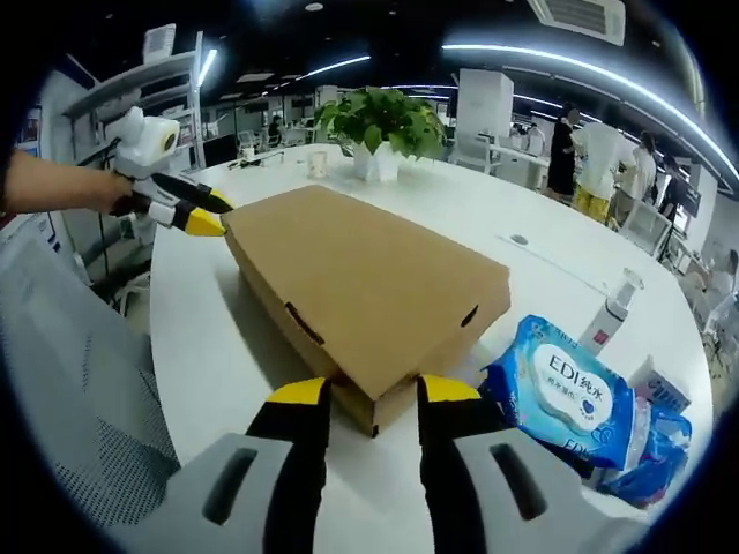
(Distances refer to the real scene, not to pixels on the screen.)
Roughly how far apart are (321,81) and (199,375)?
24.366 feet

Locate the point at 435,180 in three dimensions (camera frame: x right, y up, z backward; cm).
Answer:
(21.7, 30.7, -74.6)

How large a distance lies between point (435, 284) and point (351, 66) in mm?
6797

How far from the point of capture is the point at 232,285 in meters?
0.294

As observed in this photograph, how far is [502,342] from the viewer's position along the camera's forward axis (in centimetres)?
22.6

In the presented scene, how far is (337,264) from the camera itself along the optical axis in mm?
176

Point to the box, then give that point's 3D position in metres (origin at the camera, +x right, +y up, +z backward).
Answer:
(358, 277), at (-0.008, -0.003, -0.163)

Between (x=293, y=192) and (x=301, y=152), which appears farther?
(x=301, y=152)

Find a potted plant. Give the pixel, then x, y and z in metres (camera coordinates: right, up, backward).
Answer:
(381, 127), at (0.030, 0.383, -0.557)

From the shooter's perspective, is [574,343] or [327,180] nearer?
[574,343]

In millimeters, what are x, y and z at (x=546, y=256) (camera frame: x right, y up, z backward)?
(337, 31, -375)

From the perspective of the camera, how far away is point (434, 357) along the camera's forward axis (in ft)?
0.394

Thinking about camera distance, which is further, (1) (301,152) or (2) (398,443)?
(1) (301,152)

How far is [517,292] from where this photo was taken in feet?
0.961

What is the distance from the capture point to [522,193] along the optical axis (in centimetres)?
75.1

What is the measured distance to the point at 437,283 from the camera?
0.156 meters

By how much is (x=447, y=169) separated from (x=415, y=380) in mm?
1009

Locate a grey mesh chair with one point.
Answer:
[69,381]

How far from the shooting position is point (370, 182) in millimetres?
684

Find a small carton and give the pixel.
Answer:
[652,381]

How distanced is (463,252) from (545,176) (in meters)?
3.201

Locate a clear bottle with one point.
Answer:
(610,309)
